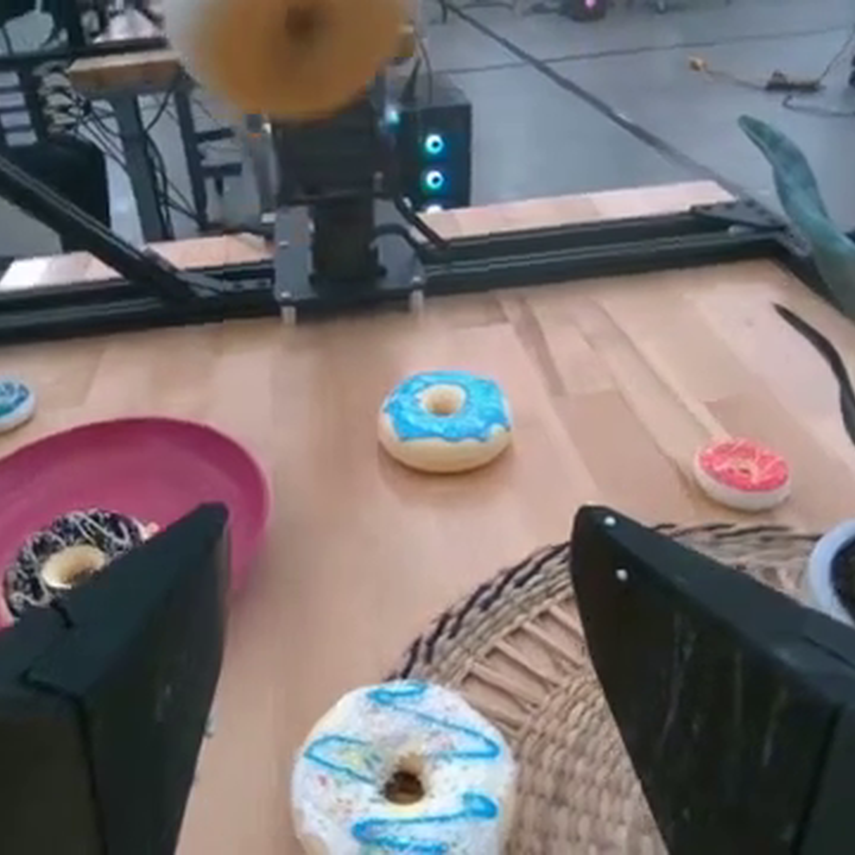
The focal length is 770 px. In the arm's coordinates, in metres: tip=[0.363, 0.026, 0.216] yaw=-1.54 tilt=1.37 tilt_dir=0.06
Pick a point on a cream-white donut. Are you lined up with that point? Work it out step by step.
Cream-white donut: pixel (395, 761)
Spot straight below the gripper: below the picture
Error right in the picture ≈ -0.008 m
Error up in the picture ≈ 0.095 m
Picture right, in the arm's axes = (cos(yaw), sin(yaw)) = (cos(-1.54), sin(-1.54)) = (0.031, -1.000)
Picture up, in the arm's axes = (-sin(yaw), cos(yaw)) = (1.000, 0.031)
Move = error right × picture right + error up × picture up = -0.008 × (0.031, -1.000) + 0.095 × (1.000, 0.031) = (0.095, 0.011) m
New position = tip + move = (0.363, 0.026) + (0.095, 0.011) = (0.458, 0.037) m
Length of the move = √(0.095² + 0.011²) = 0.096 m
Lined up (within 0.02 m)? 0.096 ≥ 0.02, so no
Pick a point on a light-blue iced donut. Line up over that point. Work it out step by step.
Light-blue iced donut: pixel (445, 421)
Spot straight below the gripper: below the picture
Error right in the picture ≈ 0.037 m
Error up in the picture ≈ 0.316 m
Picture right, in the arm's axes = (cos(yaw), sin(yaw)) = (cos(-1.54), sin(-1.54)) = (0.031, -1.000)
Picture up, in the arm's axes = (-sin(yaw), cos(yaw)) = (1.000, 0.031)
Move = error right × picture right + error up × picture up = 0.037 × (0.031, -1.000) + 0.316 × (1.000, 0.031) = (0.317, -0.027) m
New position = tip + move = (0.363, 0.026) + (0.317, -0.027) = (0.680, -0.001) m
Length of the move = √(0.317² + (-0.027)²) = 0.318 m
Lined up already (within 0.02 m)? 0.318 ≥ 0.02, so no
